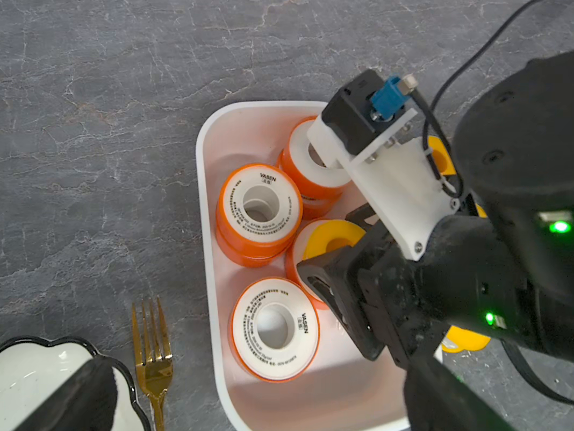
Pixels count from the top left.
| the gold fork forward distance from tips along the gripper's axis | 12 centimetres |
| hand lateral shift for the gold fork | left by 8 centimetres |
